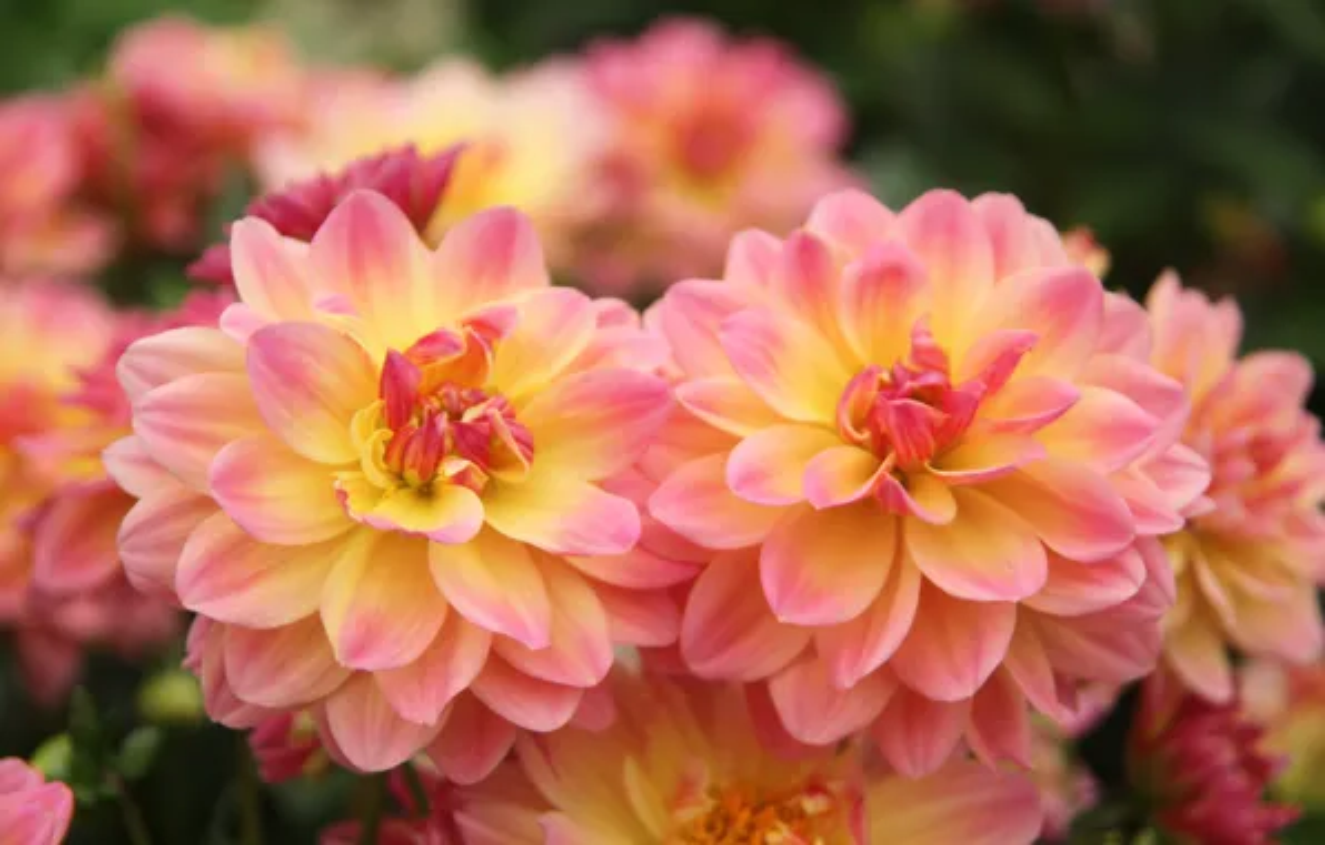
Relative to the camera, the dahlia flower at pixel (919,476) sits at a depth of 433 millimetres.
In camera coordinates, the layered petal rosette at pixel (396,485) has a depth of 423 millimetres.
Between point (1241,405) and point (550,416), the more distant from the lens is point (1241,405).
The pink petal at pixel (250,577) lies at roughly 406 millimetres from the camera.
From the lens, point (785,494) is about 416 millimetres away.
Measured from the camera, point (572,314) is 424 millimetres away.
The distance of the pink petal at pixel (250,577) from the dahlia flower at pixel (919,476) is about 119 millimetres.
